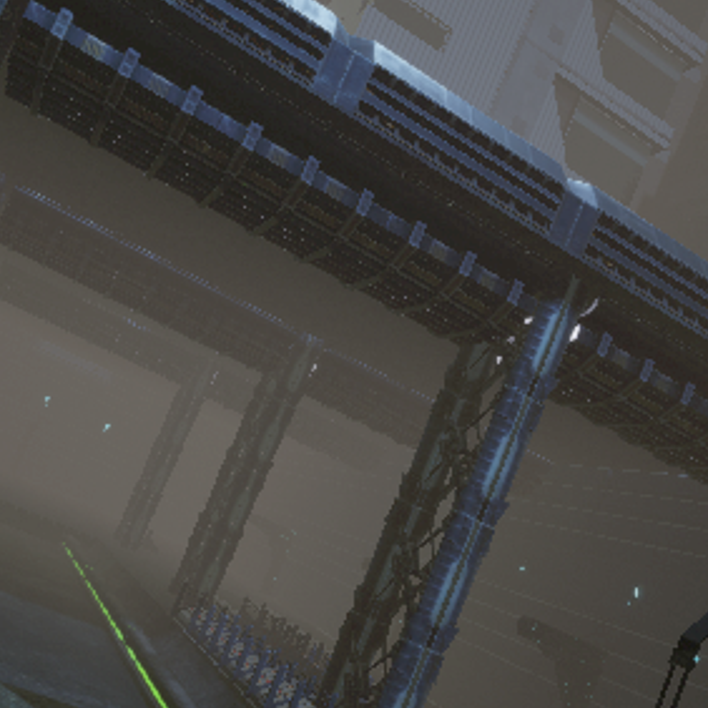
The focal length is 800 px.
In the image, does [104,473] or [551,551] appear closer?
[551,551]

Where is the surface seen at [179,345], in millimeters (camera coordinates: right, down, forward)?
(-10152, -374, 45332)

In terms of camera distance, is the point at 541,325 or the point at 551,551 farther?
the point at 551,551

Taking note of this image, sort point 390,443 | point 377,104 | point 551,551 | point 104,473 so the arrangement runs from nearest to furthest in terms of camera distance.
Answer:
1. point 377,104
2. point 551,551
3. point 390,443
4. point 104,473

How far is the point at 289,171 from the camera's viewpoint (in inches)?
653

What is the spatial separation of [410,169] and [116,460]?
197 feet

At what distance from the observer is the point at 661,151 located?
5903 centimetres

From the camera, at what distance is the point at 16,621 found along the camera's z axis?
812 inches

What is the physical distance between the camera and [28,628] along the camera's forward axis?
20431 mm

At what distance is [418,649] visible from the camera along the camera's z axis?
56.3ft

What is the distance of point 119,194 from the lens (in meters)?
25.6

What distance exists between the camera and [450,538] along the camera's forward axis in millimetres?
17661

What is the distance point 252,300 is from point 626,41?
35.3m

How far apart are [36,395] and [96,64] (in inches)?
2329

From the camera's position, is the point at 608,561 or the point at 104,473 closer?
the point at 608,561

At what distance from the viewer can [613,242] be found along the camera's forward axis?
19.4 metres

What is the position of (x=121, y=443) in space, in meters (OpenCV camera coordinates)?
(-21.70, 8.39, 71.69)

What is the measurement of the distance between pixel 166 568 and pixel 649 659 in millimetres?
24837

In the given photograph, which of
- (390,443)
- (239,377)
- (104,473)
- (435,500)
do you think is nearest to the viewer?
(435,500)

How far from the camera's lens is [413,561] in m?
18.4

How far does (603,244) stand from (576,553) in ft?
60.2

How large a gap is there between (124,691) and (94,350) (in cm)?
4773

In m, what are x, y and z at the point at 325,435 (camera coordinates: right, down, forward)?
(-1.99, 5.17, 49.13)
